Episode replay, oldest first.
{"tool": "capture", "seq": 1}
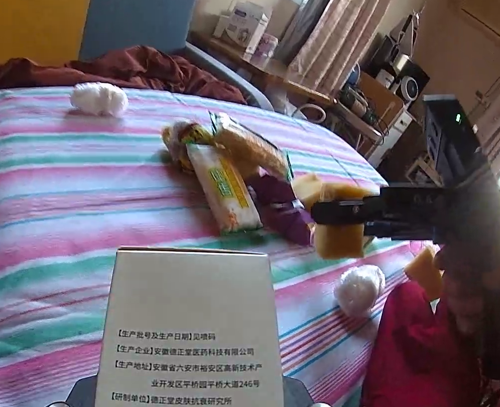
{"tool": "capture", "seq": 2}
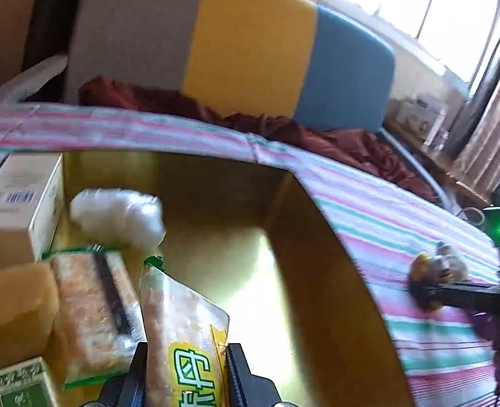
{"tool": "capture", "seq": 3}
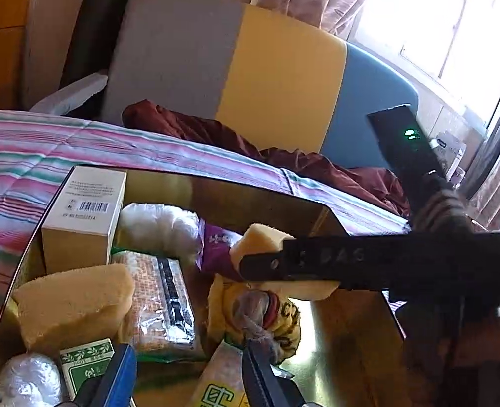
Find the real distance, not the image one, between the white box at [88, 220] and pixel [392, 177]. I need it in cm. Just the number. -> 78.8
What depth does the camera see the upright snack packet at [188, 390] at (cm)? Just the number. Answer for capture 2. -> 8.1
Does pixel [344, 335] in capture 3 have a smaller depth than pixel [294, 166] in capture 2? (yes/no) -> Yes
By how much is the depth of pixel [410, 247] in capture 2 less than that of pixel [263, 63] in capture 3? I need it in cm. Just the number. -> 53.4
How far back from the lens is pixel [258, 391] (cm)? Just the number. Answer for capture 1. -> 7.1
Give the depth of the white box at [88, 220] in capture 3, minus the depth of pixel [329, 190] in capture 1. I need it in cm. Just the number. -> -4.7
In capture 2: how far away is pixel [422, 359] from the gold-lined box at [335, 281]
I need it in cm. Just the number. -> 13.3
